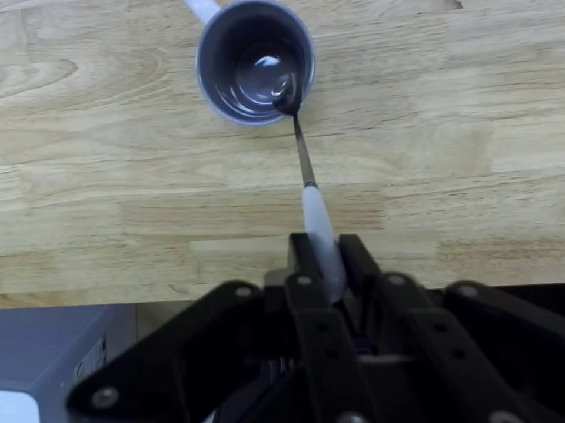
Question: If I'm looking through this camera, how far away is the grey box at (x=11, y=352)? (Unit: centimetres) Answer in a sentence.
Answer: Along the camera's viewing axis, the grey box at (x=11, y=352) is 89.1 centimeters out.

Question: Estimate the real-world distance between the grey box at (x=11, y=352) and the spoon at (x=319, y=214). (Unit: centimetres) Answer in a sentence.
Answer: The spoon at (x=319, y=214) lies at a distance from the grey box at (x=11, y=352) of about 98.2 centimeters.

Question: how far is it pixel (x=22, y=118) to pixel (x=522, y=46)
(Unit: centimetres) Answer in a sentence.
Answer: Taking depth into account, pixel (x=22, y=118) and pixel (x=522, y=46) are 49.8 centimeters apart.

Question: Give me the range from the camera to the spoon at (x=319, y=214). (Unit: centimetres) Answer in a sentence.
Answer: In camera coordinates, the spoon at (x=319, y=214) has a depth of 17.6 centimeters.

